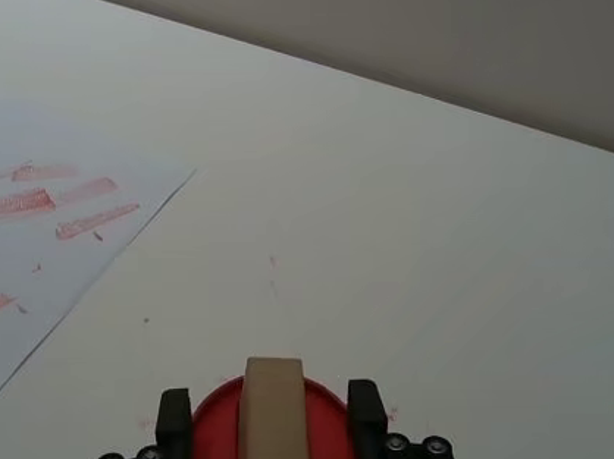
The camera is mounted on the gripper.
Q: Give me the direct distance from the spot at pixel (528, 330) to the spot at pixel (16, 6). In cm, please.
A: About 37.8 centimeters.
Q: Who's farther from the camera here, the spot at pixel (579, 296) or the spot at pixel (385, 368)?
A: The spot at pixel (579, 296).
Q: Depth-wise, which is further back, the spot at pixel (16, 6) or the spot at pixel (528, 330)?
A: The spot at pixel (16, 6).
